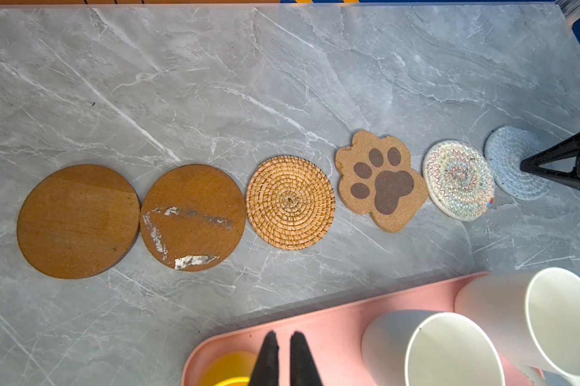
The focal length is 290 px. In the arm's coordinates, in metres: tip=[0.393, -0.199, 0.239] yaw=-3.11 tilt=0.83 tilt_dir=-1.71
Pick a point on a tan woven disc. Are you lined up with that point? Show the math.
Tan woven disc: pixel (291, 197)
Where the gripper would land if it went straight down: (242, 316)
Gap right in the picture ≈ 0.052 m
Gap up in the picture ≈ 0.120 m
Picture right, in the arm's axes = (cos(yaw), sin(yaw)) = (cos(-3.11), sin(-3.11)) = (-1.000, -0.032)
Picture up, in the arm's axes = (-sin(yaw), cos(yaw)) = (0.032, -1.000)
Move = gap right × picture right + gap up × picture up = 0.052 × (-1.000, -0.032) + 0.120 × (0.032, -1.000) = (-0.048, -0.122) m
Goal = tip + move = (0.393, -0.199) + (-0.048, -0.122) = (0.345, -0.321) m
Length of the move = √((-0.048)² + (-0.122)²) = 0.131 m
Lined up (within 0.02 m)? 0.131 ≥ 0.02, so no
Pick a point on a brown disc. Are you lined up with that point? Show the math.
Brown disc: pixel (81, 208)
Where the gripper would land if it went straight down: (242, 316)
Gap right in the picture ≈ -0.166 m
Gap up in the picture ≈ 0.097 m
Picture right, in the arm's axes = (cos(yaw), sin(yaw)) = (cos(-3.11), sin(-3.11)) = (-1.000, -0.032)
Picture up, in the arm's axes = (-sin(yaw), cos(yaw)) = (0.032, -1.000)
Move = gap right × picture right + gap up × picture up = -0.166 × (-1.000, -0.032) + 0.097 × (0.032, -1.000) = (0.169, -0.092) m
Goal = tip + move = (0.393, -0.199) + (0.169, -0.092) = (0.562, -0.291) m
Length of the move = √(0.169² + (-0.092)²) = 0.192 m
Lined up (within 0.02 m)? 0.192 ≥ 0.02, so no
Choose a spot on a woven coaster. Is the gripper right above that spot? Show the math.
Woven coaster: pixel (455, 166)
Where the gripper would land if it went straight down: (242, 316)
Gap right in the picture ≈ 0.278 m
Gap up in the picture ≈ 0.169 m
Picture right, in the arm's axes = (cos(yaw), sin(yaw)) = (cos(-3.11), sin(-3.11)) = (-1.000, -0.032)
Picture up, in the arm's axes = (-sin(yaw), cos(yaw)) = (0.032, -1.000)
Move = gap right × picture right + gap up × picture up = 0.278 × (-1.000, -0.032) + 0.169 × (0.032, -1.000) = (-0.273, -0.178) m
Goal = tip + move = (0.393, -0.199) + (-0.273, -0.178) = (0.120, -0.377) m
Length of the move = √((-0.273)² + (-0.178)²) = 0.326 m
Lined up (within 0.02 m)? 0.326 ≥ 0.02, so no
